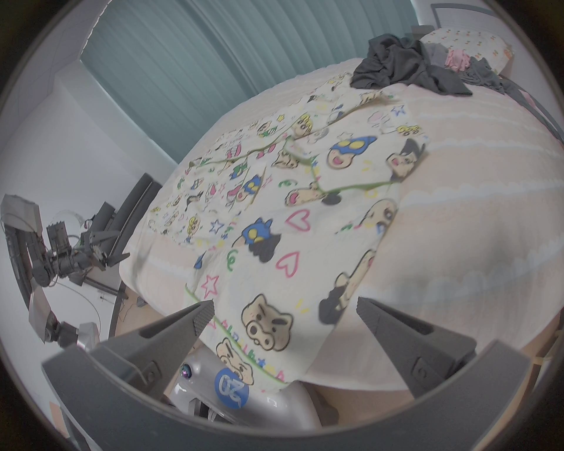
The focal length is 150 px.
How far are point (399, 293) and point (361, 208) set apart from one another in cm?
7.4

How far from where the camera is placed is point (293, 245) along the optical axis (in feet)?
0.427

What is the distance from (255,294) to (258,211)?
9.2 cm

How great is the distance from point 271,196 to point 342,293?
0.419 ft

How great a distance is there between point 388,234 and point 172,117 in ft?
7.689

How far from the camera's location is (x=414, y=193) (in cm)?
10.9

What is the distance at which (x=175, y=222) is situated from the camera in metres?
0.303

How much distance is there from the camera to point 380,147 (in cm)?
12.4

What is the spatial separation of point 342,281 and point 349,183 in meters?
0.091

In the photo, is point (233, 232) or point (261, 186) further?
point (261, 186)

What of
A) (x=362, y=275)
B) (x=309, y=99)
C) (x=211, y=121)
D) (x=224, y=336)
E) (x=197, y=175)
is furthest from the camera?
(x=211, y=121)

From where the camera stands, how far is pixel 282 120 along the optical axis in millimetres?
334

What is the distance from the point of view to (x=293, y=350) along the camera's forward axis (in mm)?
90

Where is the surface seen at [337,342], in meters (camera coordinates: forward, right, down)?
(0.084, 0.038, 0.079)

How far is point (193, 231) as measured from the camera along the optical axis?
0.235 m

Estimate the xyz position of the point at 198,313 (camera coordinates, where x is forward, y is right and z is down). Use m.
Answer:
(0.069, -0.045, 0.048)

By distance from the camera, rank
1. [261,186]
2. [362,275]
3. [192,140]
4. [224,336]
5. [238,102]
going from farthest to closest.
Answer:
[192,140], [238,102], [261,186], [224,336], [362,275]

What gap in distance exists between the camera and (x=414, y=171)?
118 mm

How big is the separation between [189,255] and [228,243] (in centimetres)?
8.9

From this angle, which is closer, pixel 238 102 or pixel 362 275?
pixel 362 275

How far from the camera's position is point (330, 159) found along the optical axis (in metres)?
0.151

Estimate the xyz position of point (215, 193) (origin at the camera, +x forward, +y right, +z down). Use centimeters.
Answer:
(27.1, -12.6, -6.1)

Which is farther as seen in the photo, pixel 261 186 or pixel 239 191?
pixel 239 191
